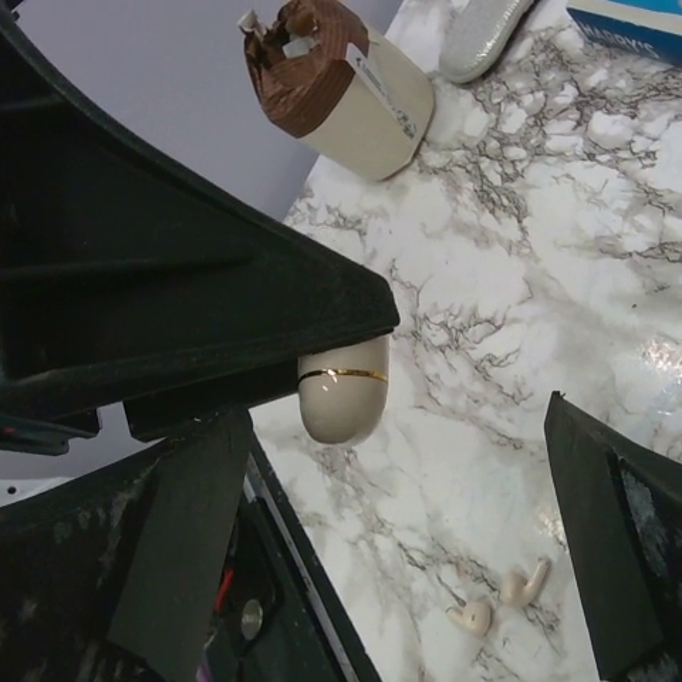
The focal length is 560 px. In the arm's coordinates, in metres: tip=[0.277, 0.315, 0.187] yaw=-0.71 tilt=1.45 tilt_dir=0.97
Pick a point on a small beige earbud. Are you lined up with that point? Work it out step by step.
Small beige earbud: pixel (517, 590)
Spot straight below the gripper: (395, 417)
Gap right in the image ~ -0.081 m, after correcting for the viewing angle (in raw pixels, the point is right of the landing spot)
Gap up in the image ~ -0.022 m
Image right, in the arm's axes = (cos(yaw), sin(yaw)) = (cos(-0.71), sin(-0.71)) = (0.758, -0.652)
Image up, in the arm's axes = (-sin(yaw), cos(yaw)) = (0.652, 0.758)
Move = gap right * image right + gap up * image up = -0.081 * (0.758, -0.652) + (-0.022) * (0.652, 0.758) = (-0.076, 0.036) m
Goal = tip + move = (0.277, 0.315) + (-0.076, 0.036) = (0.201, 0.351) m
Distance to move = sqrt((-0.076)**2 + 0.036**2) = 0.084 m
Lined up (within 0.02 m)? 0.084 >= 0.02, so no
